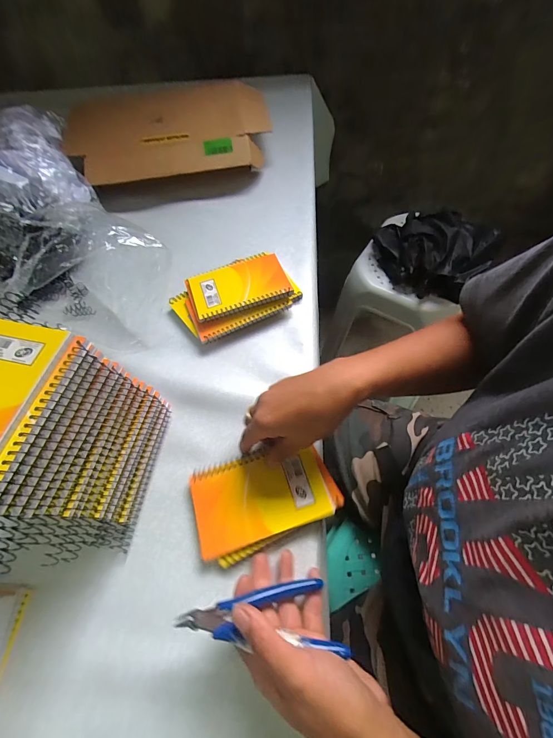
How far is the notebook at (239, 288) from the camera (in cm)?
44.4
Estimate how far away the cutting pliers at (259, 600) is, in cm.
24.6
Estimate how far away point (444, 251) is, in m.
0.679
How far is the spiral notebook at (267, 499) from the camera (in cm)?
32.5
